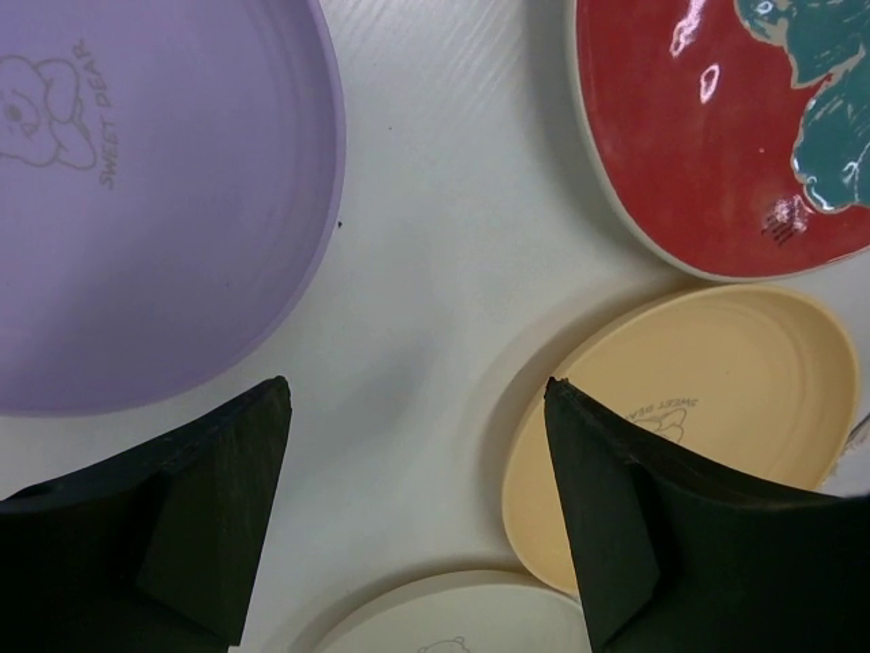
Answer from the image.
Horizontal direction for moving the pale yellow plate at pixel (741, 373) to the lavender plate at pixel (173, 128)? (left/right)
Left
The pale yellow plate at pixel (741, 373) is fixed. To meet it, should the lavender plate at pixel (173, 128) go farther from the camera or closer to the camera? Reply with one of those two words.
Farther
The lavender plate at pixel (173, 128) won't move. To reach it, does the pale yellow plate at pixel (741, 373) go up or down in the image?
Up
